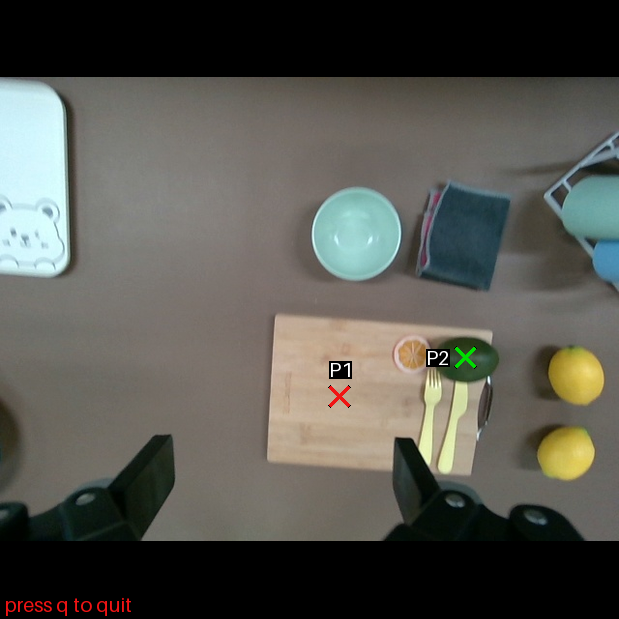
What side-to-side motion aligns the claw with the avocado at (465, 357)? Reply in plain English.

Estimate: 223 mm right.

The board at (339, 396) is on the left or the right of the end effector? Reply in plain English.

Right, as far as I can tell.

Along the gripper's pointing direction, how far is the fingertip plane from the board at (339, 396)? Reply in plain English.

Around 402 mm forward.

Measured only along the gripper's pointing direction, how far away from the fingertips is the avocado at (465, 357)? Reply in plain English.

Roughly 338 mm.

